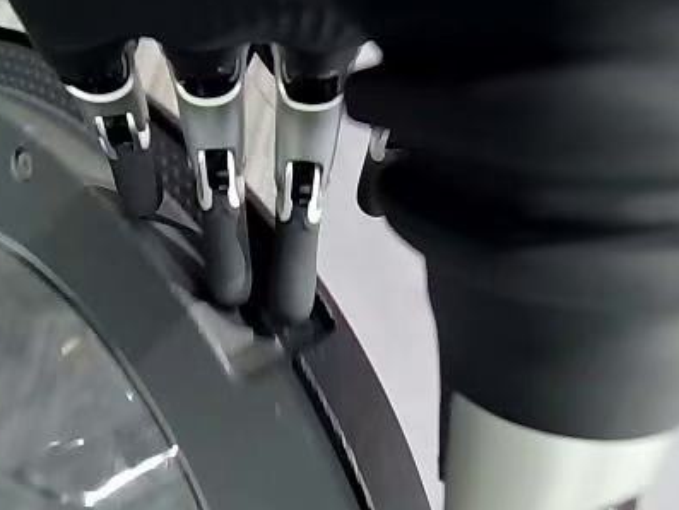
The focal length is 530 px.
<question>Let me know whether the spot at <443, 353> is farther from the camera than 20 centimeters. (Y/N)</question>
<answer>N.</answer>
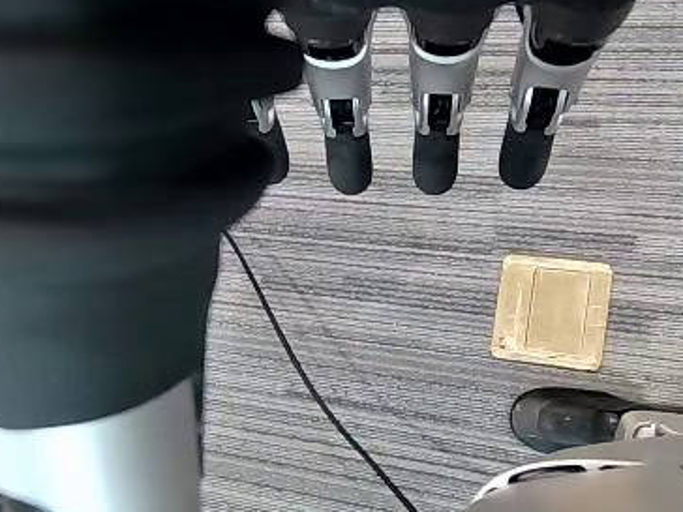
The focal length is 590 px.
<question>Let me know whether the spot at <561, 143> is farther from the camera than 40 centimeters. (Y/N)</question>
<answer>Y.</answer>
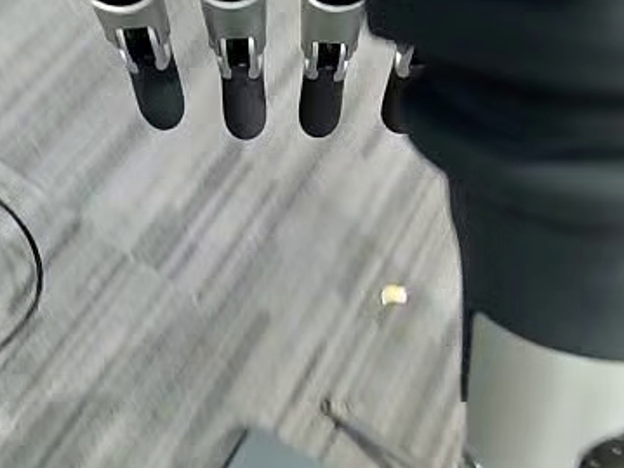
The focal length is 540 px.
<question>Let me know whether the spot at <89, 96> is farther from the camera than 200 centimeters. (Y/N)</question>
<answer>N.</answer>
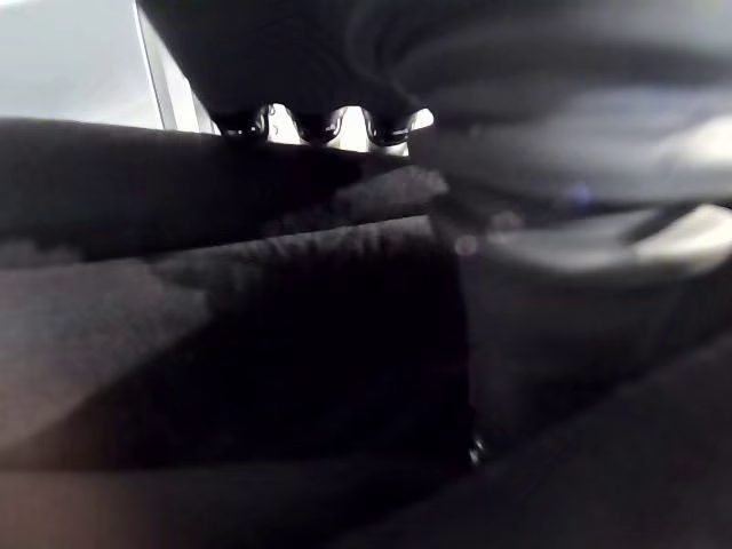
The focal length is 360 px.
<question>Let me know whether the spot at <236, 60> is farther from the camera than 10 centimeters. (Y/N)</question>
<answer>N.</answer>
